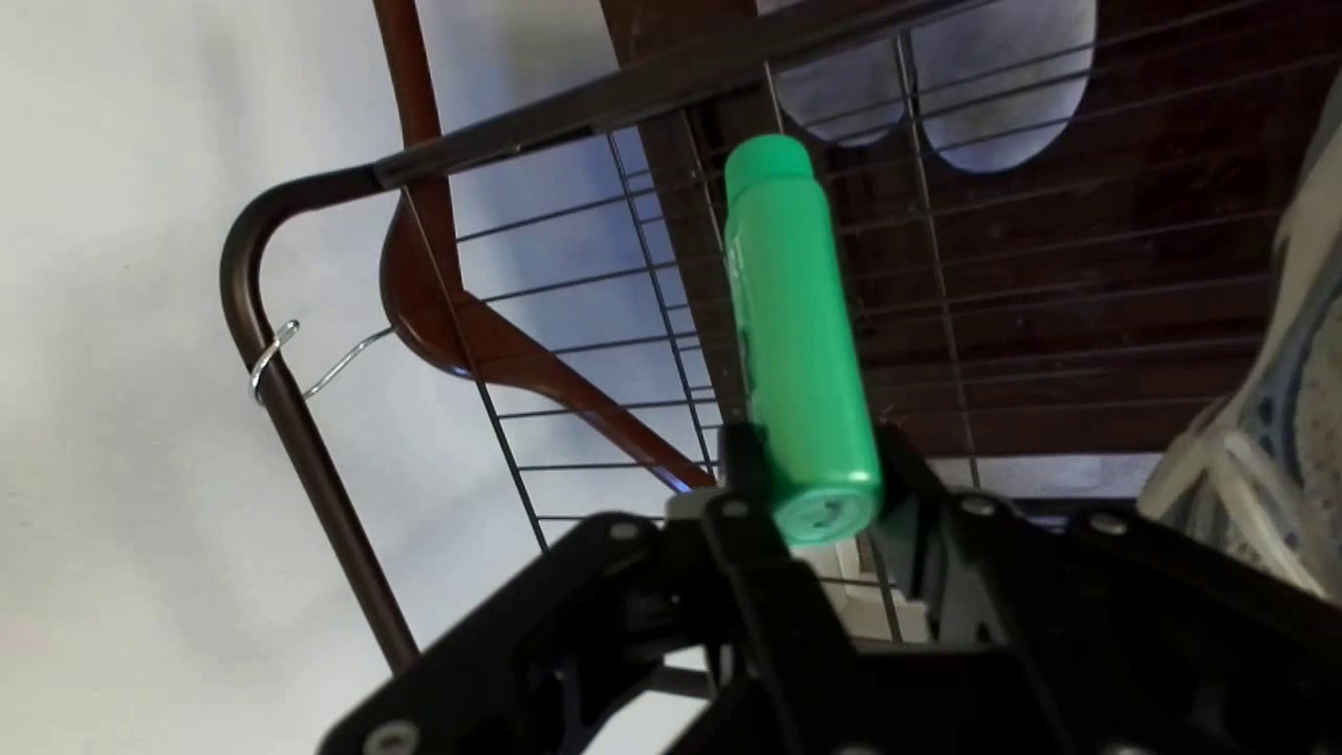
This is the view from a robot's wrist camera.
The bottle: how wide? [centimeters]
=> 2.4 cm
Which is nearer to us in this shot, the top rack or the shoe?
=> the shoe
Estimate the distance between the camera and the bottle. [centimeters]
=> 16.1 cm
